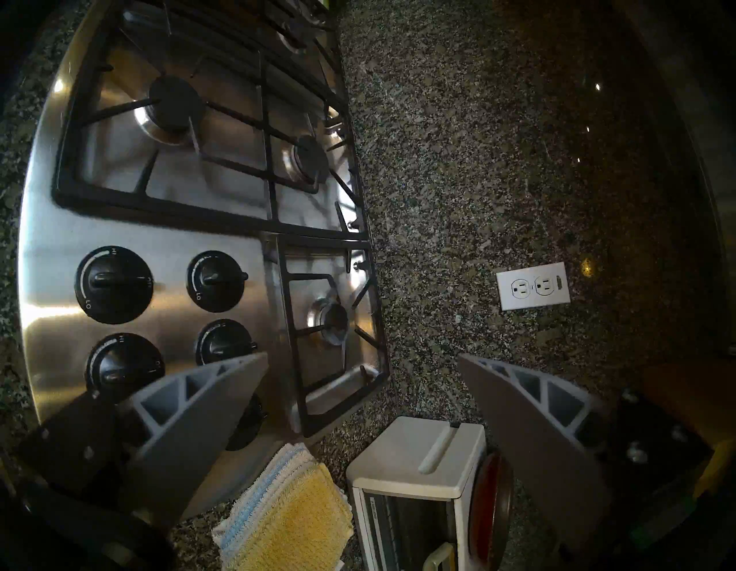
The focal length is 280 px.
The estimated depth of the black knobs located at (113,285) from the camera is 20.8 cm.
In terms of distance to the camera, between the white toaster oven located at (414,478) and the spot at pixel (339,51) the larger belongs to the spot at pixel (339,51).
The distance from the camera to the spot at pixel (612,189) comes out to 38.6 cm.
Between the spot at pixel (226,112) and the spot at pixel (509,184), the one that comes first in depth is the spot at pixel (226,112).
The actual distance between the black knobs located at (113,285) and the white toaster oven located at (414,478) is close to 43.3 cm.
